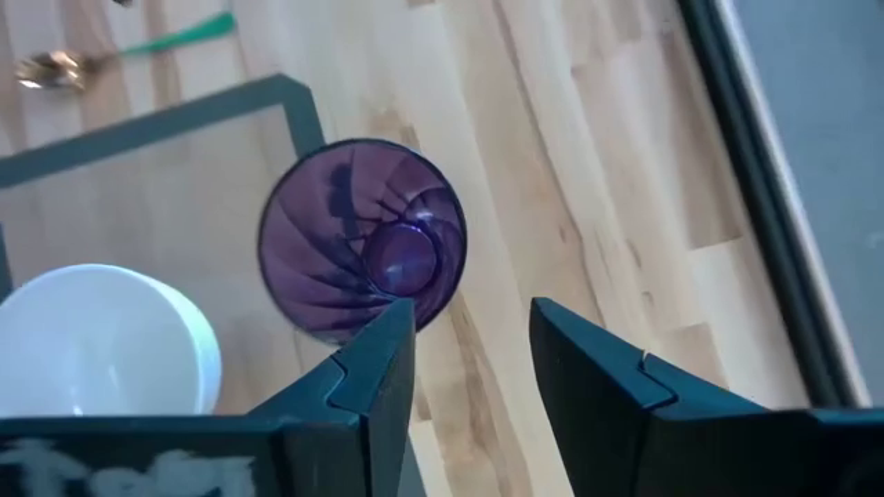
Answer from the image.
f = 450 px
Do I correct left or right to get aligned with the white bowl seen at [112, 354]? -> From what I can see, left.
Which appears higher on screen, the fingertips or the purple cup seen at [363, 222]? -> The purple cup seen at [363, 222] is higher in the image.
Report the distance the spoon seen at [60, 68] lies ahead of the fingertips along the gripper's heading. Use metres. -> About 0.297 metres along the axis.
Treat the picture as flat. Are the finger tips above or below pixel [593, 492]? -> In the picture, the finger tips are above pixel [593, 492].
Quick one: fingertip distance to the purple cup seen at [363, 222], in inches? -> Around 3.8 inches to the purple cup seen at [363, 222].
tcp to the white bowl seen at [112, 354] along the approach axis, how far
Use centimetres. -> Roughly 18.1 centimetres ahead of the tips.
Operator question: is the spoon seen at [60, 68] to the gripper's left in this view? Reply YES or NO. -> YES
